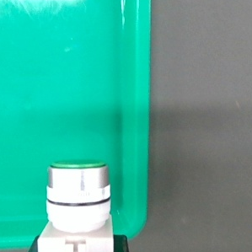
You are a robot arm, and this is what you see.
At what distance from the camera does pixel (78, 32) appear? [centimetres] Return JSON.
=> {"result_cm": 35}
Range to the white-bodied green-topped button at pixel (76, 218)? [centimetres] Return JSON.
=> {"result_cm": 14}
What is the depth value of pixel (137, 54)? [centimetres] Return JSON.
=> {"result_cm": 33}
